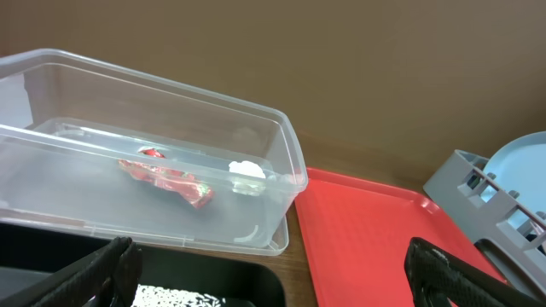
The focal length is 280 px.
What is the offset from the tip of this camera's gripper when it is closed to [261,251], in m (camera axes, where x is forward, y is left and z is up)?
(0.209, 0.013, -0.074)

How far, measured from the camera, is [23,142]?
201mm

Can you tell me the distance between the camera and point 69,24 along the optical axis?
0.490 meters

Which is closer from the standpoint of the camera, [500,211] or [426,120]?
[500,211]

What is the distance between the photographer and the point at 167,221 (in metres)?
0.267

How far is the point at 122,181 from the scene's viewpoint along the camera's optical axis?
232 millimetres

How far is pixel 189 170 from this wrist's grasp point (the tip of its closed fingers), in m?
0.151

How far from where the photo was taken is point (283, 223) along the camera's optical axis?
353 millimetres

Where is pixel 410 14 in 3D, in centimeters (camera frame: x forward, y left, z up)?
(53.2, -26.6, 27.1)

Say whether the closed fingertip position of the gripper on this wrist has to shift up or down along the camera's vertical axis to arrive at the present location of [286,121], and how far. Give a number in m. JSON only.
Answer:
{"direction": "up", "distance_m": 0.078}

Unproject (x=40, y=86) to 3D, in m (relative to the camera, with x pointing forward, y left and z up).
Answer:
(0.327, 0.279, 0.081)

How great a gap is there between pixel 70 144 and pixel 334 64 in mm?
491

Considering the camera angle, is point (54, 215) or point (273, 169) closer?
point (54, 215)

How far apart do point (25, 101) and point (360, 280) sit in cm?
43.2

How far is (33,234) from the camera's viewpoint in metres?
0.204

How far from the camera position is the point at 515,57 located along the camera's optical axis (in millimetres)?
595

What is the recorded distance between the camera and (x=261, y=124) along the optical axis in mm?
402

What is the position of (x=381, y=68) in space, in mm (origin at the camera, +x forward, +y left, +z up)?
(581, -228, 181)

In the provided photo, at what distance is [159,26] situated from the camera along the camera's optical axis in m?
0.503

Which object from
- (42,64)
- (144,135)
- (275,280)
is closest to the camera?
(275,280)

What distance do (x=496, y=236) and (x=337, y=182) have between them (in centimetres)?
25.6

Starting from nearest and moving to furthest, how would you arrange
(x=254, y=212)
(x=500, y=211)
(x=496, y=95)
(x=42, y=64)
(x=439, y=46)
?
1. (x=254, y=212)
2. (x=42, y=64)
3. (x=500, y=211)
4. (x=439, y=46)
5. (x=496, y=95)

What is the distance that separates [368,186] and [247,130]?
0.803ft

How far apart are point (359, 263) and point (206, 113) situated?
0.282 m

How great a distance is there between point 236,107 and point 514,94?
0.670 metres

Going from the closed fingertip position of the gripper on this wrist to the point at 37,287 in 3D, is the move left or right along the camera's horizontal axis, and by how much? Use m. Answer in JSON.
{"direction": "left", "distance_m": 0.052}

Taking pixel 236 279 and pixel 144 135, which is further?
pixel 144 135
